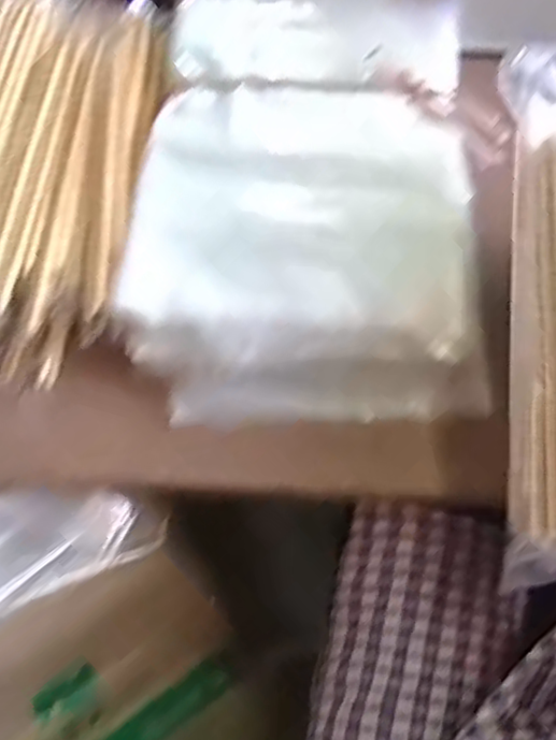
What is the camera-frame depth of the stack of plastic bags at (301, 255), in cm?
49.1
